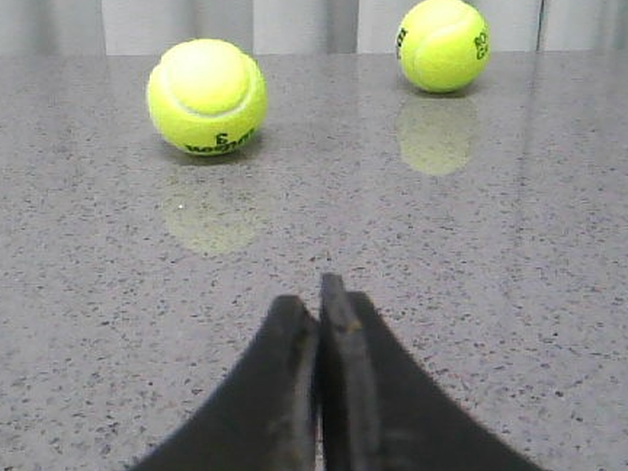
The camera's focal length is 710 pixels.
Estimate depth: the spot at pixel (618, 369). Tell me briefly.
The spot at pixel (618, 369) lies at roughly 24.4 cm from the camera.
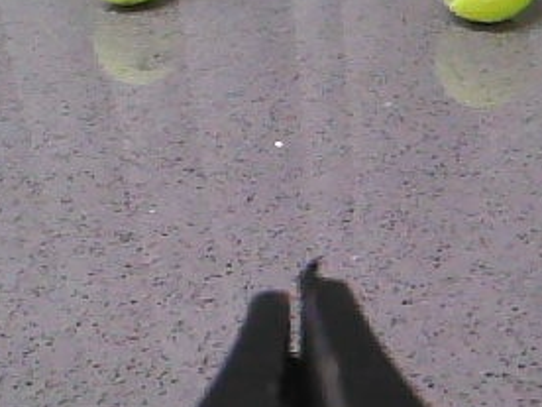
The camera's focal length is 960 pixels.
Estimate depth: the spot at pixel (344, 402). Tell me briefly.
The spot at pixel (344, 402) lies at roughly 8.8 cm from the camera.
